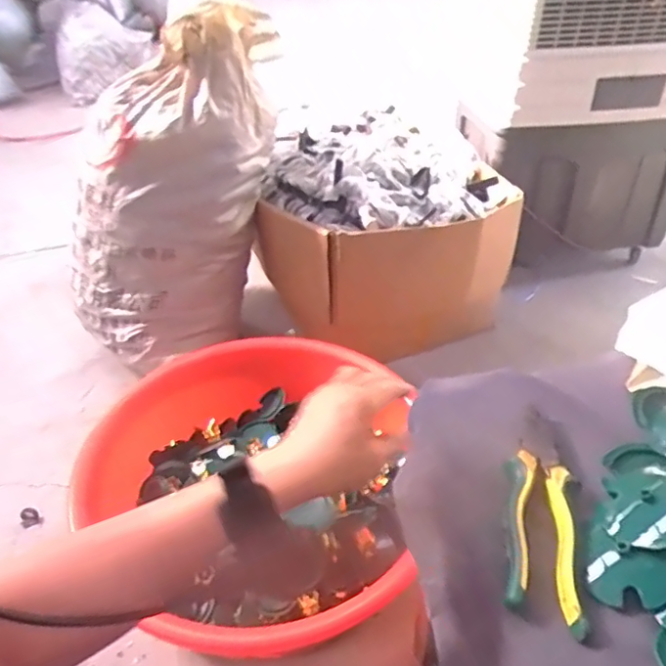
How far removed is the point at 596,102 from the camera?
1.32 meters

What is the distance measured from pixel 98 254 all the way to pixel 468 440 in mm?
881

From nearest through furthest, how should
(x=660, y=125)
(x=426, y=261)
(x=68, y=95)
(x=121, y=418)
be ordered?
1. (x=121, y=418)
2. (x=426, y=261)
3. (x=660, y=125)
4. (x=68, y=95)

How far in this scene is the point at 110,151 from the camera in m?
1.06

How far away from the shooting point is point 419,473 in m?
0.56

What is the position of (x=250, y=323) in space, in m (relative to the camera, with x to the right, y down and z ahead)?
(-0.216, -0.026, 1.494)

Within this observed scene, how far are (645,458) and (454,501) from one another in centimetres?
16.5

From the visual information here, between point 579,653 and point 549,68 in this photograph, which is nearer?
point 579,653

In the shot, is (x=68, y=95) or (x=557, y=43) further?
(x=68, y=95)

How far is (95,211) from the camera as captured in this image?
111.3 cm

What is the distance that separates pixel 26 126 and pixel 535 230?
2.00 metres

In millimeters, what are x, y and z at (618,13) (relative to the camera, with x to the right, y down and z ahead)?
(608, -682, 1221)

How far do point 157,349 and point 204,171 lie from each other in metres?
0.39

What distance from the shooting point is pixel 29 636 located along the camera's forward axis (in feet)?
1.13

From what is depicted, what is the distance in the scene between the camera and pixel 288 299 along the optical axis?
4.302 feet

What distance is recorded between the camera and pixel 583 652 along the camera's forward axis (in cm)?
39.7

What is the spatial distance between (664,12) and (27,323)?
1715 millimetres

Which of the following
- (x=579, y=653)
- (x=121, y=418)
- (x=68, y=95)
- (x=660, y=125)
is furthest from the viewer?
(x=68, y=95)

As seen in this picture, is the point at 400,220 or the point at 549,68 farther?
the point at 549,68

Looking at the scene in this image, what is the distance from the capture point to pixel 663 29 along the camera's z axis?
48.91 inches

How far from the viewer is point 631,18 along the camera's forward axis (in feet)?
4.02

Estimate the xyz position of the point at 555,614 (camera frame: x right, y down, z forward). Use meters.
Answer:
(0.156, 0.198, 0.415)

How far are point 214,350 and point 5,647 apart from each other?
0.80 metres
